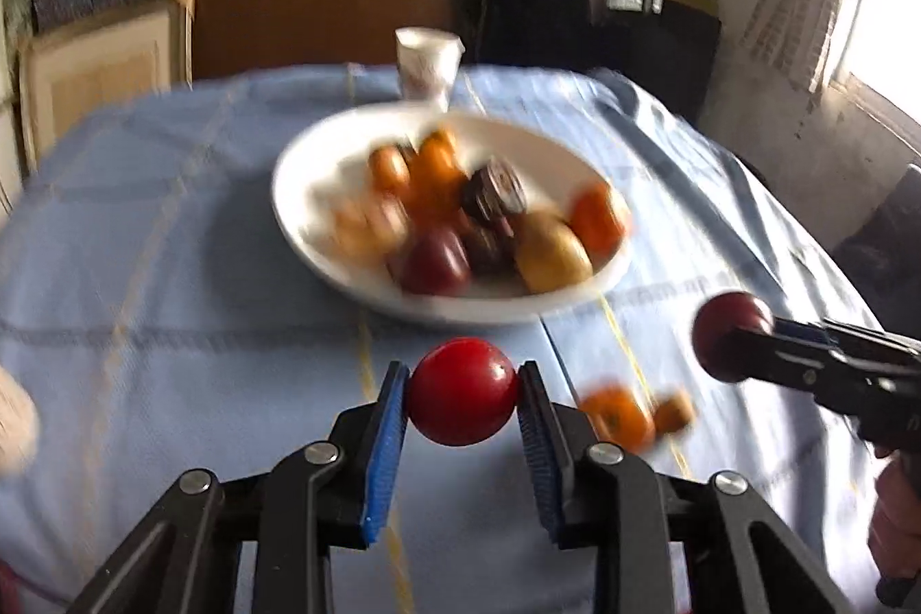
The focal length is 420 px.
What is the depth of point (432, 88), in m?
0.438
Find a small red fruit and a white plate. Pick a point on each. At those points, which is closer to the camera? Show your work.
Small red fruit: at (461, 390), depth ≈ 11.2 cm
White plate: at (321, 167), depth ≈ 31.0 cm
Comparison: 11.2 < 31.0
Answer: small red fruit
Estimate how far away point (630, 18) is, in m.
1.156
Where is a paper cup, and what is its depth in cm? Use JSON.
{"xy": [427, 55], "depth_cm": 40.7}
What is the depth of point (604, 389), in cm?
18.5
